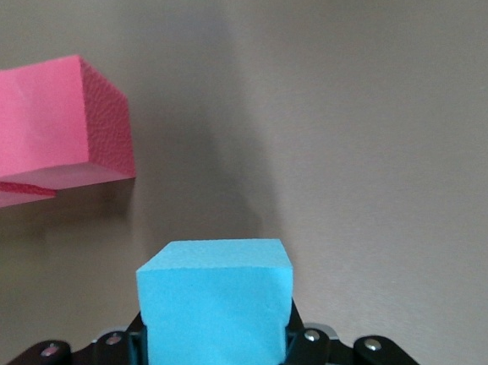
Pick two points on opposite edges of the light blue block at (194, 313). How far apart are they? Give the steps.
Actual span ≈ 5.4 cm
Edges: (141, 313), (289, 313)
Span in the image = 289 − 141 = 148 px
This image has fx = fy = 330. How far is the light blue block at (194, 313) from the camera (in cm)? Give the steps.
Depth = focal length × actual span ÷ span in the image = 330 × 5.4 ÷ 148 = 12.0 cm
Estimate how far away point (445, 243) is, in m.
0.205
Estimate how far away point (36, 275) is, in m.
0.225
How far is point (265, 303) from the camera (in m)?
0.118
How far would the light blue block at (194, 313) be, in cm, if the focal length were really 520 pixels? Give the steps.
Depth = focal length × actual span ÷ span in the image = 520 × 5.4 ÷ 148 = 19.0 cm
